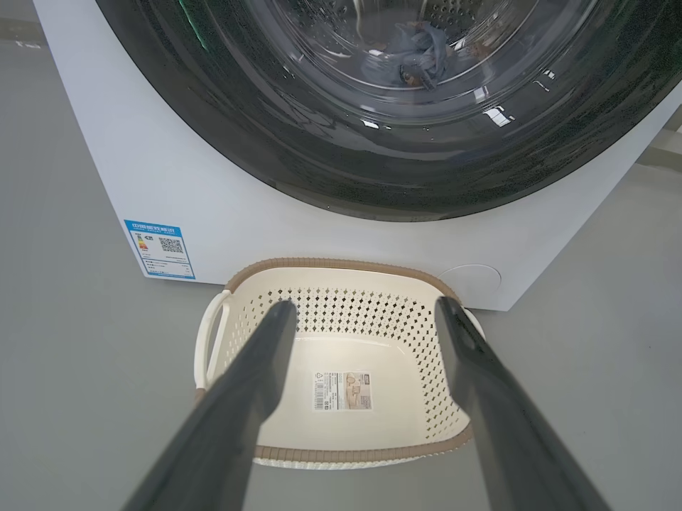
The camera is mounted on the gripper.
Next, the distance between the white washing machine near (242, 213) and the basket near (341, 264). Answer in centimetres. 12.9
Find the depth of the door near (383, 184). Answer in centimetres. 32.3
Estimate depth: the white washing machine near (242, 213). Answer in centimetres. 40.5
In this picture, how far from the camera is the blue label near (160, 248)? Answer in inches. 18.2
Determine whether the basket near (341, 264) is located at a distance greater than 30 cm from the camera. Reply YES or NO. YES.
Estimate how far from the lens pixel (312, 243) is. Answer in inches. 17.3
